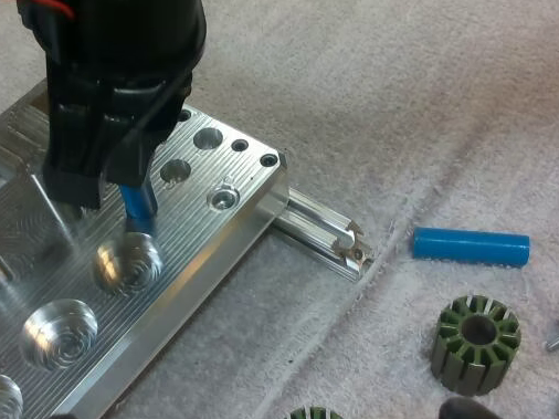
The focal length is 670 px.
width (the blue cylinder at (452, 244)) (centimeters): 1.8
